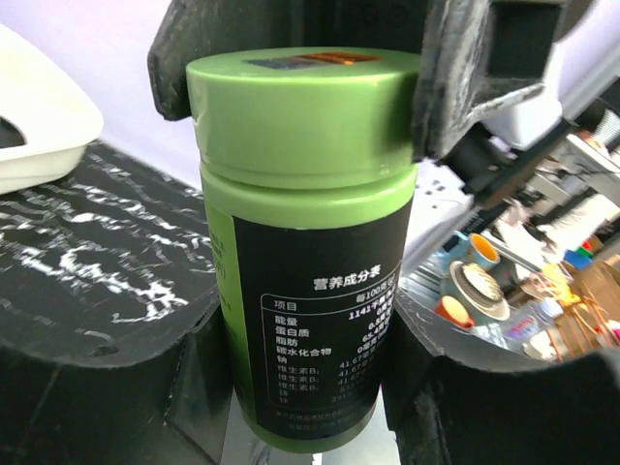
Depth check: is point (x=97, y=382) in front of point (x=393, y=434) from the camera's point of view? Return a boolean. true
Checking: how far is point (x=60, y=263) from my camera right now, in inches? The depth is 18.1 inches.
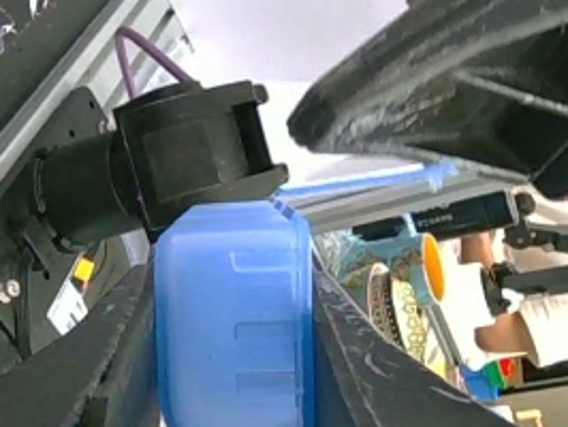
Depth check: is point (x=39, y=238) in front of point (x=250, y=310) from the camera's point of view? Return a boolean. false
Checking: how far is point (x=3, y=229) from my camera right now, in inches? The depth is 18.4 inches.
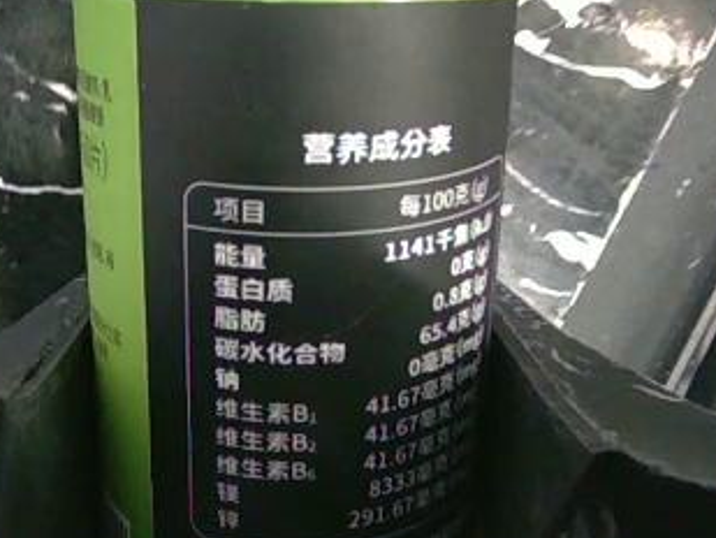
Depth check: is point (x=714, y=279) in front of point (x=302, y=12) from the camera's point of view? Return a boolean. false
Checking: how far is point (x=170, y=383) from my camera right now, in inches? The depth is 3.7 inches.
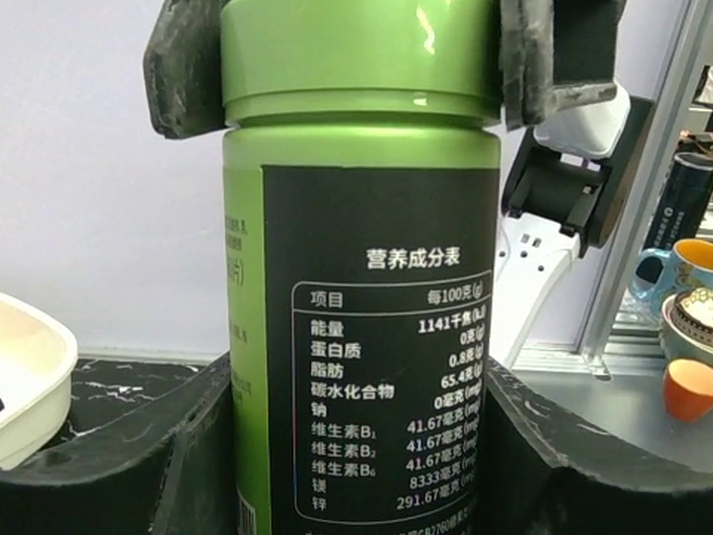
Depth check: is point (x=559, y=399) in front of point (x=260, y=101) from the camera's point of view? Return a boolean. false
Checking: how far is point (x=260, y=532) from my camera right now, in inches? The depth is 4.1 inches.
